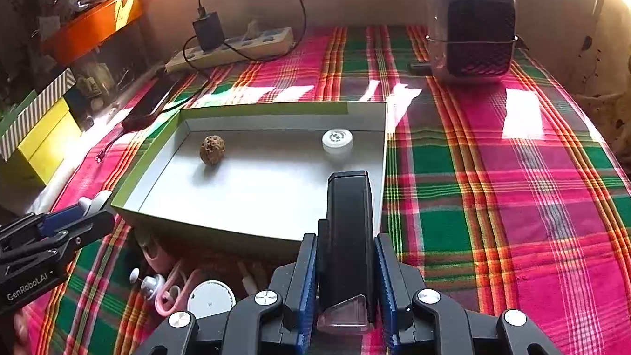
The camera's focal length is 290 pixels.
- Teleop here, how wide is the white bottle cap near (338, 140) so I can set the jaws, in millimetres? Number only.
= 26
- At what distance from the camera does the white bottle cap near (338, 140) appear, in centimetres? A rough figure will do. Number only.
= 25
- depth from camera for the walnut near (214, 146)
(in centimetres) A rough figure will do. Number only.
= 26
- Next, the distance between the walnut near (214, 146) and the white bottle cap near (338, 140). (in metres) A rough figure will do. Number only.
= 0.12
